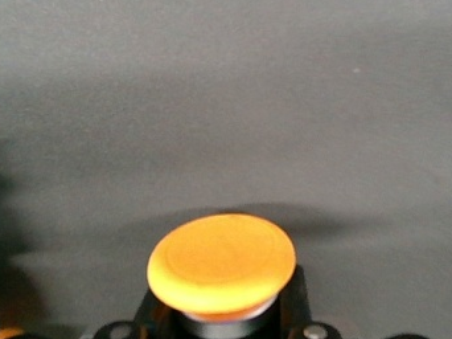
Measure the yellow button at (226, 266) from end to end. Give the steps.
Actual size ~ 3.9 cm
Edge pixels: (148, 266), (295, 266)
Size in pixels = 295 - 148 = 147 px
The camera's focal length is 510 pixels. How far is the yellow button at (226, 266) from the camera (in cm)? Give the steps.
Depth = focal length * actual size / size in pixels = 510 * 3.9 / 147 = 13.5 cm
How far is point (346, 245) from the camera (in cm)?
16.9
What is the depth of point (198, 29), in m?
0.151
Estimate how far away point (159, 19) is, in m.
0.150
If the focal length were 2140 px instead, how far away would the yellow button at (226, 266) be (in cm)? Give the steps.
Depth = focal length * actual size / size in pixels = 2140 * 3.9 / 147 = 56.8 cm
